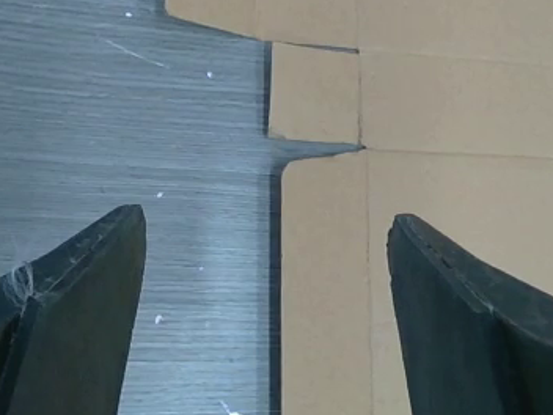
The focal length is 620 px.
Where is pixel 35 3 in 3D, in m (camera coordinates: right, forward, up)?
(-0.131, 0.321, 0.110)

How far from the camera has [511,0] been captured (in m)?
0.392

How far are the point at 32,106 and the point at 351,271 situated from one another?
0.645 ft

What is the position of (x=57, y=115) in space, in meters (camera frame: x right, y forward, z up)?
(-0.116, 0.322, 0.049)

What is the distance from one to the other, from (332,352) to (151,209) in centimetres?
12.7

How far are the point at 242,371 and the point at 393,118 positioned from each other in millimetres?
168

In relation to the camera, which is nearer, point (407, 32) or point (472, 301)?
point (472, 301)

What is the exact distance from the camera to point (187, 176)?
0.337 meters

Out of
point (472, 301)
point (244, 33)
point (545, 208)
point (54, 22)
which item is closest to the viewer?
point (472, 301)

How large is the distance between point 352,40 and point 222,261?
0.498ft

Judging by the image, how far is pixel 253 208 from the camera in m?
0.345

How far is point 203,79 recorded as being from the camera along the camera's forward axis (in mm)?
341

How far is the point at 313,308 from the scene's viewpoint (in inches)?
13.80

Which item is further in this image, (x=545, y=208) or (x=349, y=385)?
(x=545, y=208)

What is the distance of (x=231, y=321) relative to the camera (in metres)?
0.339

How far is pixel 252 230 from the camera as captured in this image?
344mm

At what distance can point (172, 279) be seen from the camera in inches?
13.10

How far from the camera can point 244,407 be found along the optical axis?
13.35 inches

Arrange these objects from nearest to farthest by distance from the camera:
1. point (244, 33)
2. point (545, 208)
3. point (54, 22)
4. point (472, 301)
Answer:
1. point (472, 301)
2. point (54, 22)
3. point (244, 33)
4. point (545, 208)

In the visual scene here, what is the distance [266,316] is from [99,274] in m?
0.237

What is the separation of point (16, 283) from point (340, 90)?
286 mm

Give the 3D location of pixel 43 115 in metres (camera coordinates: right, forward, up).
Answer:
(-0.123, 0.320, 0.049)

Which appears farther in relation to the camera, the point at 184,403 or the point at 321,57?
the point at 321,57
